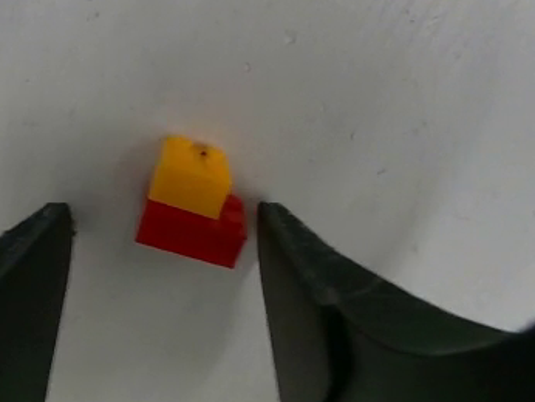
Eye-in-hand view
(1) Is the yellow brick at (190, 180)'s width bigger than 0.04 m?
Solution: No
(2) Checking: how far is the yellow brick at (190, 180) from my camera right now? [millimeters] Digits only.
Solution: 135
